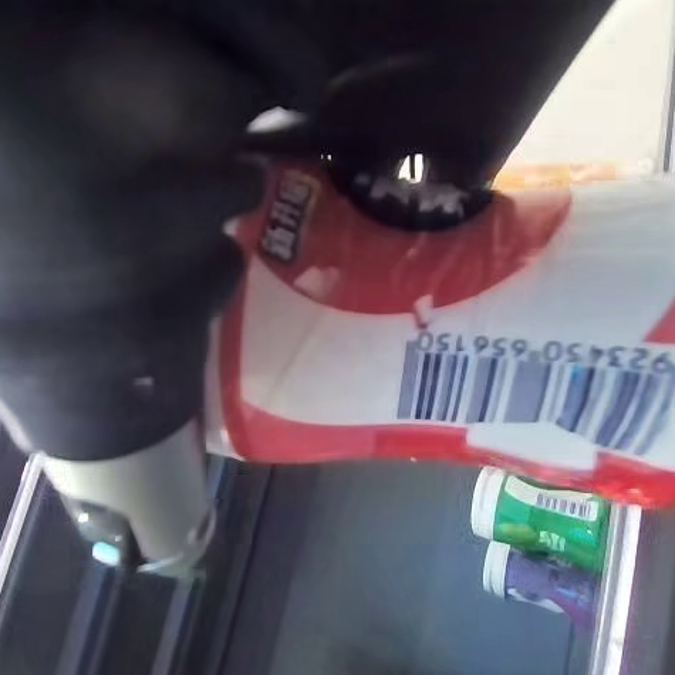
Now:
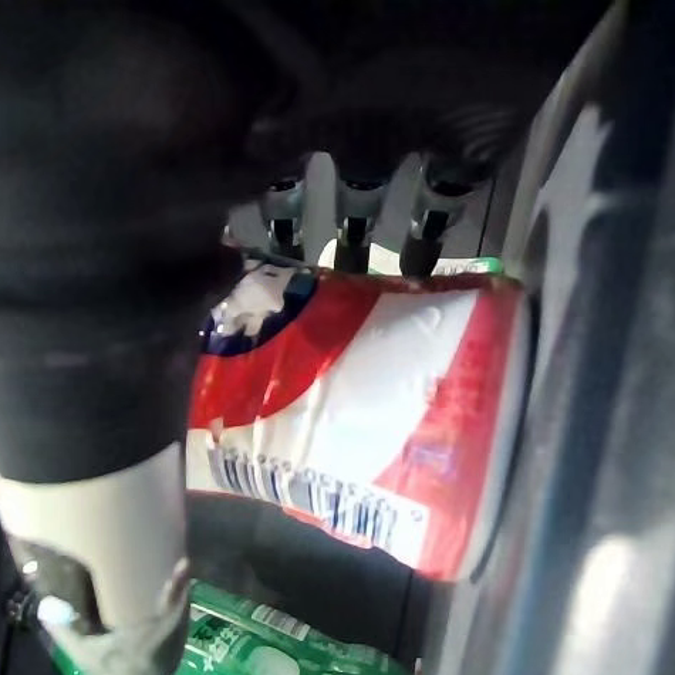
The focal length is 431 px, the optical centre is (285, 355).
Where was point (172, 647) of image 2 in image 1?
on the gripper
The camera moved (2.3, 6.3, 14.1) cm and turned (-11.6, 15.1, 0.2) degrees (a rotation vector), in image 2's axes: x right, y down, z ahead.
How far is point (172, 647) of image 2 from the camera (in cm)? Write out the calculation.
Same point in image 1: it moves with the camera, so can't triangulate
Depth ≈ 8.3 cm
